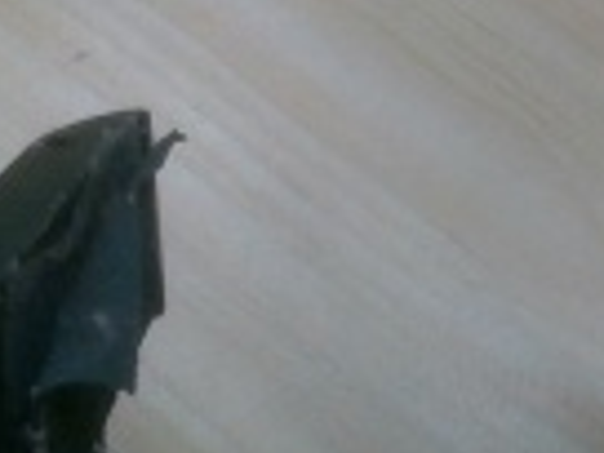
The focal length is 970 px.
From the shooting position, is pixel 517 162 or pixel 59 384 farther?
pixel 517 162

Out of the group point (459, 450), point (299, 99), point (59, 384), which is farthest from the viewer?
point (299, 99)

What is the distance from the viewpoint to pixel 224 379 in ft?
0.443

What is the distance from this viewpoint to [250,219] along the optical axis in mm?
144

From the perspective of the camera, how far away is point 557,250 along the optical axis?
142 millimetres

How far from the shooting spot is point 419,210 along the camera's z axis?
5.68 inches

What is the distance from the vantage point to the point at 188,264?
141mm

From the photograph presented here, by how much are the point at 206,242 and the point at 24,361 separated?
7.3cm

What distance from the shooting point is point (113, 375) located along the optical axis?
0.275 ft

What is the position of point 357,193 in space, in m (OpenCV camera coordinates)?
(0.009, -0.005, 0.145)

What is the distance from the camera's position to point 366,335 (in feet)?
0.450

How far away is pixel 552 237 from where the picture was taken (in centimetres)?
14.2

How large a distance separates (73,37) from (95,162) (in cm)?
7.9

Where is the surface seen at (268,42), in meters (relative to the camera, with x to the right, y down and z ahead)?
(-0.005, -0.030, 0.155)

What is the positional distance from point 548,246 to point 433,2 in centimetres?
4.6

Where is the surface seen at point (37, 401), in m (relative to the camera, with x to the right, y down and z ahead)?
(-0.018, 0.012, 0.072)

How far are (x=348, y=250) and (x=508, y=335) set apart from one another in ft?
0.084

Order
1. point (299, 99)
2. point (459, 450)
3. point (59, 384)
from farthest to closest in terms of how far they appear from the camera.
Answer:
point (299, 99) → point (459, 450) → point (59, 384)

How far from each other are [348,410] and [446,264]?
25 millimetres

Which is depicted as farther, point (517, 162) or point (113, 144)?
point (517, 162)

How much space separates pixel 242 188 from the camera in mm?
146
